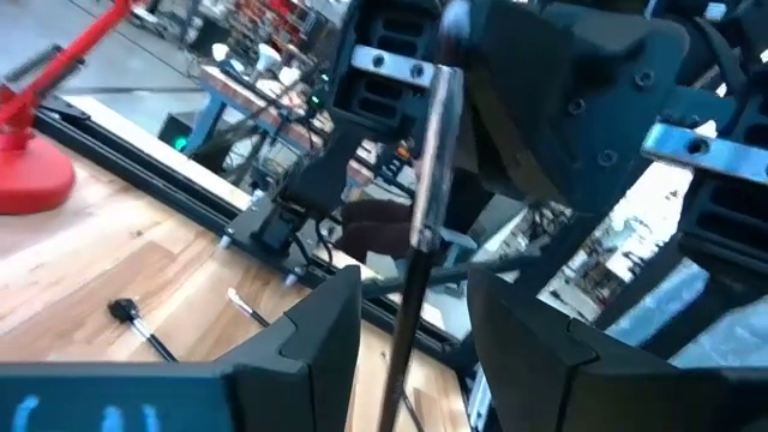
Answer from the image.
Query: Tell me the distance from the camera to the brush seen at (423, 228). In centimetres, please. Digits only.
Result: 9.1
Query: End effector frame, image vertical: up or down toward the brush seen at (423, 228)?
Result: up
